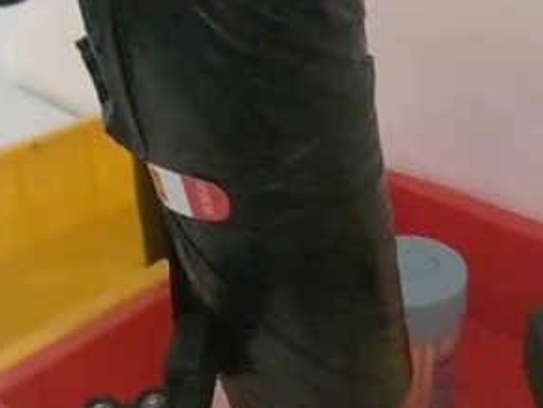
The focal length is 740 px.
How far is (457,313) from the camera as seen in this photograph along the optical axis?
300 millimetres

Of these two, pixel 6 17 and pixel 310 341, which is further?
pixel 6 17

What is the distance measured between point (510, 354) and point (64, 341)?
22.1cm

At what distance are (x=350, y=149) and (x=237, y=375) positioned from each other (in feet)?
0.212

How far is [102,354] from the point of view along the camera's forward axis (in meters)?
0.316

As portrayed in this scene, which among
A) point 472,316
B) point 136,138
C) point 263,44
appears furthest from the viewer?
point 472,316

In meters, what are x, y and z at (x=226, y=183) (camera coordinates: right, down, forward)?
(-0.008, -0.004, 0.135)

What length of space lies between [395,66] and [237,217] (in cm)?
30.7

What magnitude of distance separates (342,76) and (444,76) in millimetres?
290

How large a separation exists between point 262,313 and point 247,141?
4.3cm

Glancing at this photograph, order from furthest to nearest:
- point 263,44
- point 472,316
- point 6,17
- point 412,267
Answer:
point 6,17, point 472,316, point 412,267, point 263,44

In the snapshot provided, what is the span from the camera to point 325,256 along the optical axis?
147mm

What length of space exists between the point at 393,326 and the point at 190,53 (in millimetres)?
83

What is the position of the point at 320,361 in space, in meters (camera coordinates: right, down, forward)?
(0.011, 0.034, 0.162)

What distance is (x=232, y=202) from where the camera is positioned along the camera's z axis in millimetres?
138

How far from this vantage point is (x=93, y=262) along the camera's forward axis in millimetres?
480

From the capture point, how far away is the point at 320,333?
158 millimetres

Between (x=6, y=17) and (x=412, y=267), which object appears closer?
(x=412, y=267)

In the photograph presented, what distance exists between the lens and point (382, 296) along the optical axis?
0.162 metres

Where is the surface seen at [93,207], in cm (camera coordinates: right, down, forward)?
(-12.0, 0.2, 51.5)

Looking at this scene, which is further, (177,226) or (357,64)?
(177,226)

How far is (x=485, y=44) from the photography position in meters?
0.373

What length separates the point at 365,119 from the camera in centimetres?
13.8
